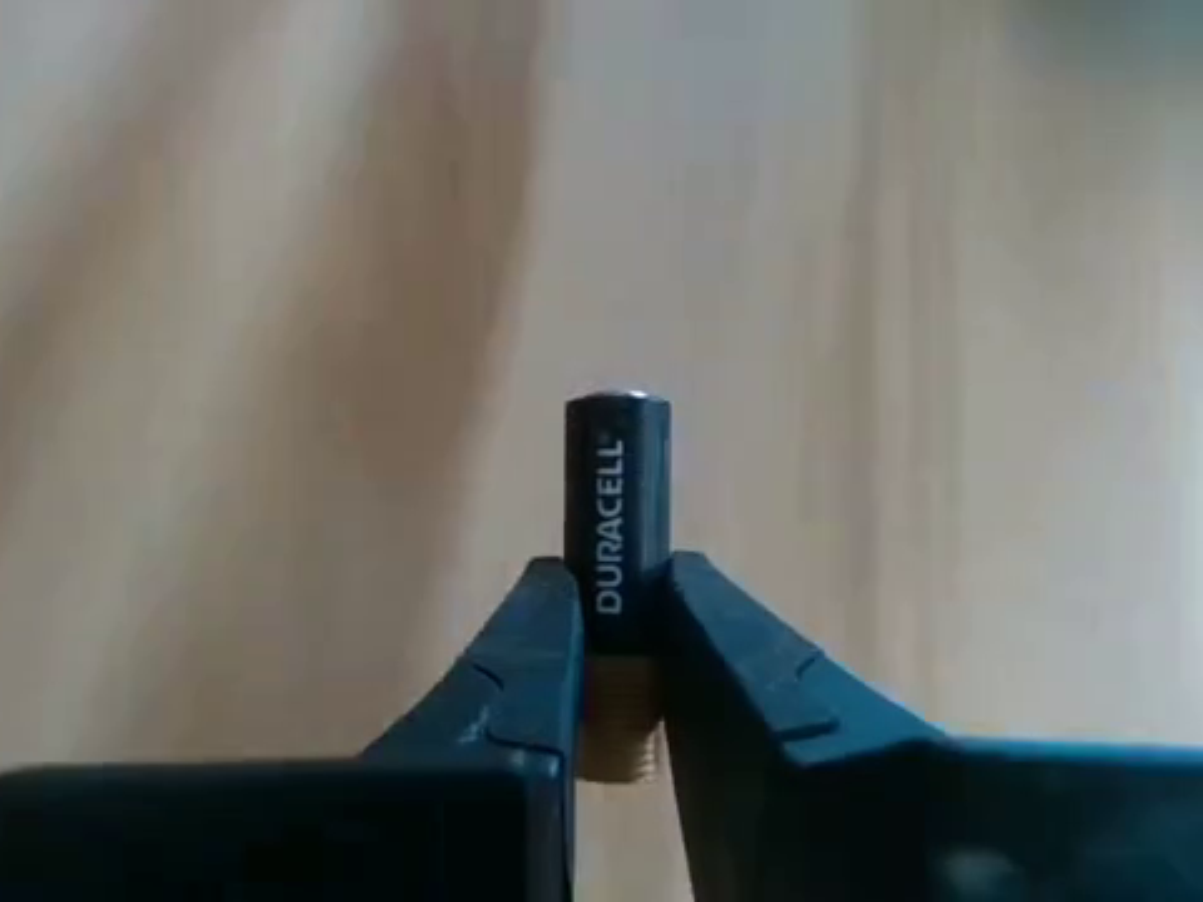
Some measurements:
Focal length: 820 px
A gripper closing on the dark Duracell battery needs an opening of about 12 millimeters.
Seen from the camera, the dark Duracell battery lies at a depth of 97 millimeters.
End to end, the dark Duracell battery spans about 31 millimeters.
